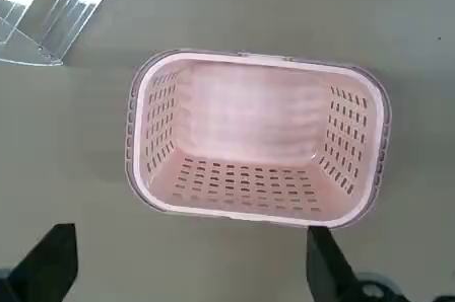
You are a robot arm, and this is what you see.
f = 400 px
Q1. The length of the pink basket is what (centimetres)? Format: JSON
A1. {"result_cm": 30}

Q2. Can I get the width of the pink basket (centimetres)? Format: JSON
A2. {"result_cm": 20}

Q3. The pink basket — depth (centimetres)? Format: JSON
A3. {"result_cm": 56}

